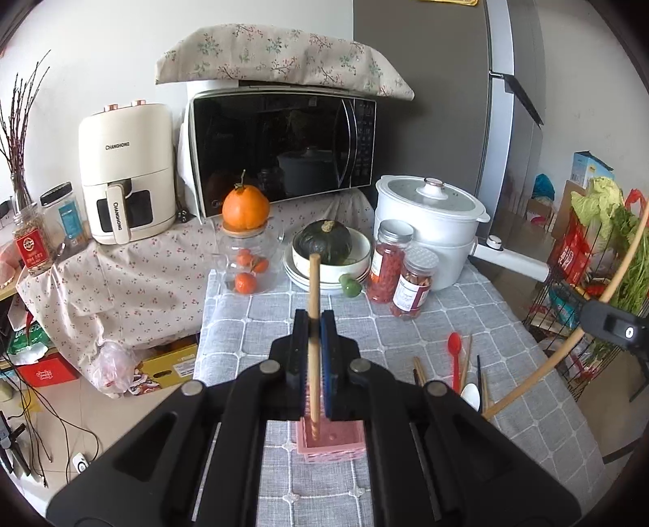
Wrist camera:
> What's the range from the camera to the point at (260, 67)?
About 347 mm.
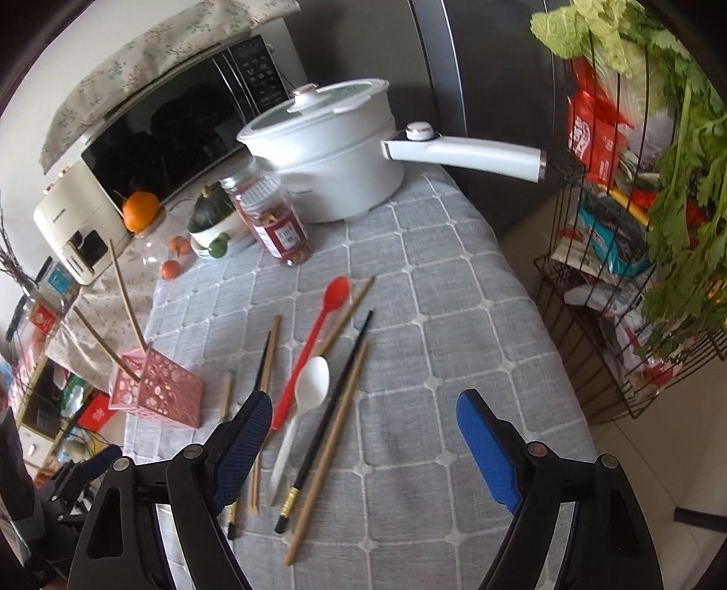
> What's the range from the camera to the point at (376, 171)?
About 345 mm.
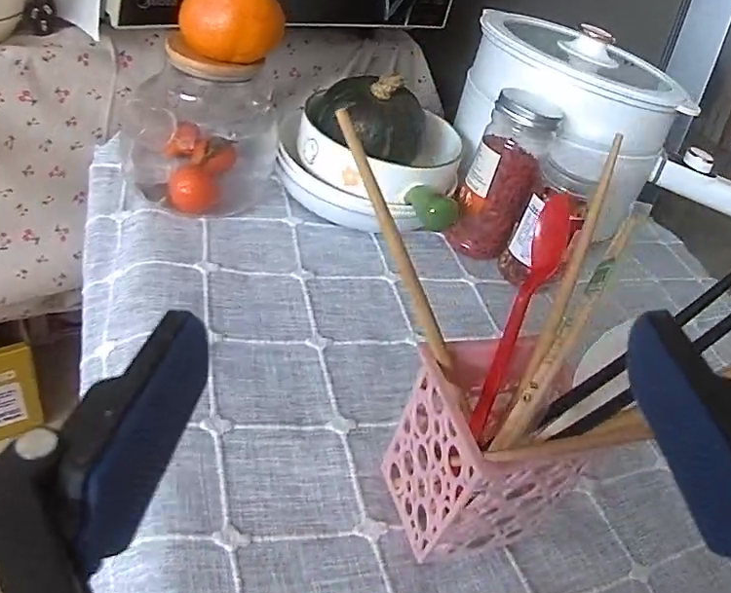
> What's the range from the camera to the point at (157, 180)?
About 457 mm.
